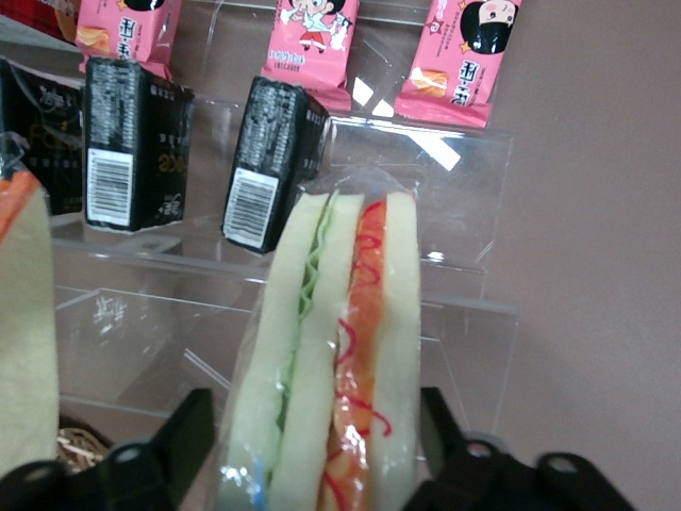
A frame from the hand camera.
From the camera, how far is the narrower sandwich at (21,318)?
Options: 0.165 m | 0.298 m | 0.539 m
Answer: 0.165 m
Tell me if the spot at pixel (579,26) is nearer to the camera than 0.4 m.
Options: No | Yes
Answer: Yes
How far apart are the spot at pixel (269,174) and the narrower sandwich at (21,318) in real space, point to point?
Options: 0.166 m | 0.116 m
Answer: 0.116 m
